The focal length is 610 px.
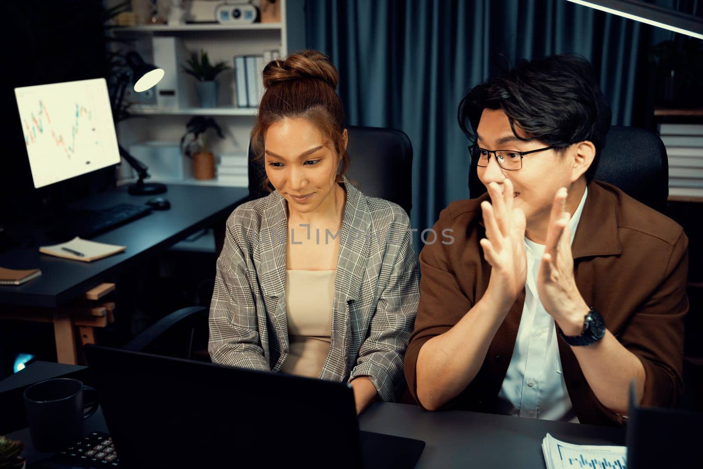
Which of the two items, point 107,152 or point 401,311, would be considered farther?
point 107,152

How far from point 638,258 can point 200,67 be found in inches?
92.1

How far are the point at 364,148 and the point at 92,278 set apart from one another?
845 mm

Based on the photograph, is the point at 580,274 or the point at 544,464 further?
the point at 580,274

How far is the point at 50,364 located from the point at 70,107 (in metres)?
1.29

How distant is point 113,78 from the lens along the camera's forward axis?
3072 mm

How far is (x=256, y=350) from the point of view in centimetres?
138

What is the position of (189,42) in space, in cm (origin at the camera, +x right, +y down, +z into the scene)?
(-82, -97, 309)

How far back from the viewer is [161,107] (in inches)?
116

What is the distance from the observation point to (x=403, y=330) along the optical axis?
4.46ft

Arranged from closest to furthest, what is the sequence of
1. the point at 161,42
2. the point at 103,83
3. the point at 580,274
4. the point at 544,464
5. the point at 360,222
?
the point at 544,464 → the point at 580,274 → the point at 360,222 → the point at 103,83 → the point at 161,42

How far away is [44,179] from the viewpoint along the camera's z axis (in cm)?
204

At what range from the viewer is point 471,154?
1.33 metres

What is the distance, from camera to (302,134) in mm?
1312

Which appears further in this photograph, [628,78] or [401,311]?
[628,78]

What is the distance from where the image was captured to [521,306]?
3.98 feet

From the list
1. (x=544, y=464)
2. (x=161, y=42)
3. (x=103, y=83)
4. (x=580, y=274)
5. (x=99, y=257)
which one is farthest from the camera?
(x=161, y=42)

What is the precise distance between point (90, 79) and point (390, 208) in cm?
142

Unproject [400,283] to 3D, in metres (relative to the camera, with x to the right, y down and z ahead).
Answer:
(0.11, 0.11, 1.40)

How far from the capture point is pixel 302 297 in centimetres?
143

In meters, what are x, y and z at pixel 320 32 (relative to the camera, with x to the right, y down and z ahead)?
(-0.14, -0.91, 2.75)

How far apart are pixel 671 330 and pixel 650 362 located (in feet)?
0.26

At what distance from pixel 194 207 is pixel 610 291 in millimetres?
1681
